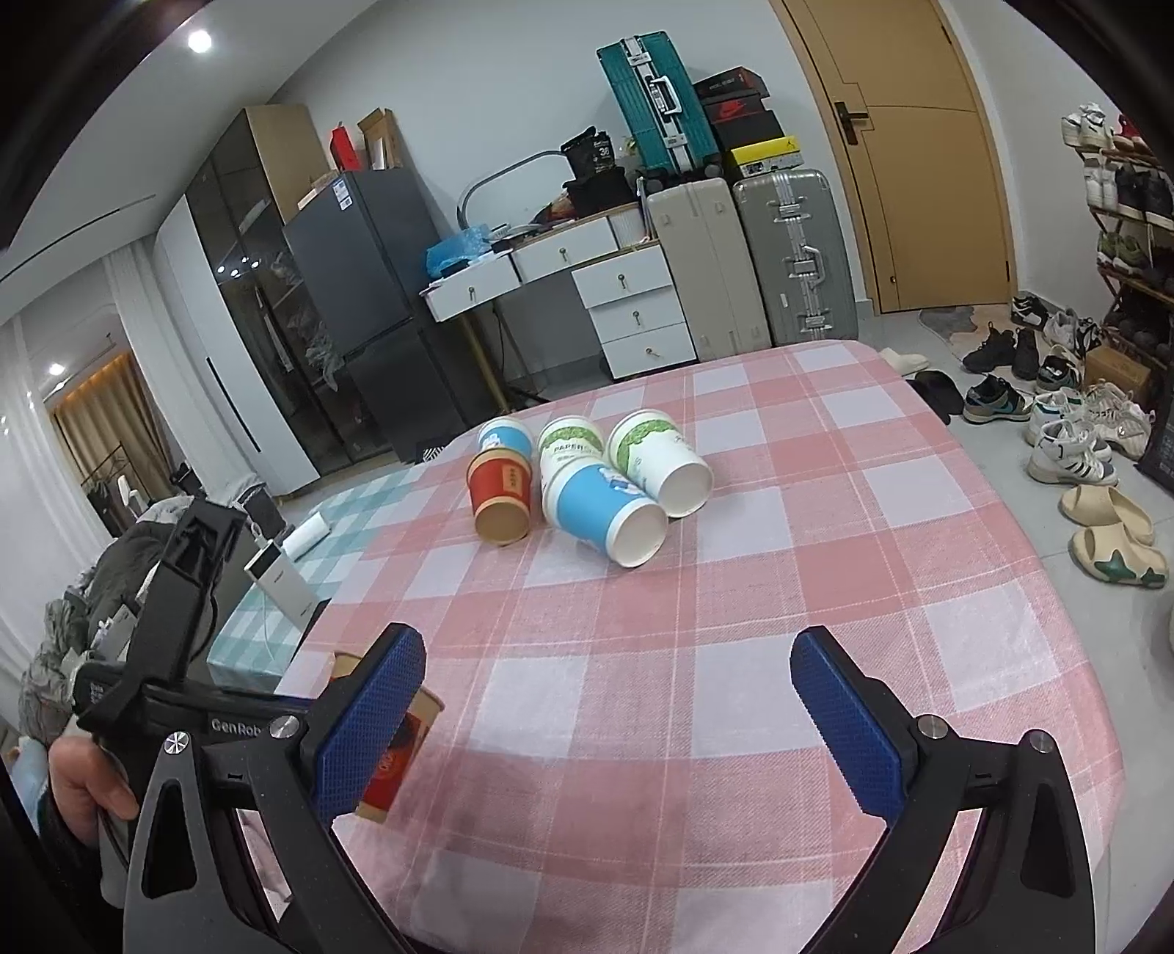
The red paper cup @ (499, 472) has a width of 60 millimetres.
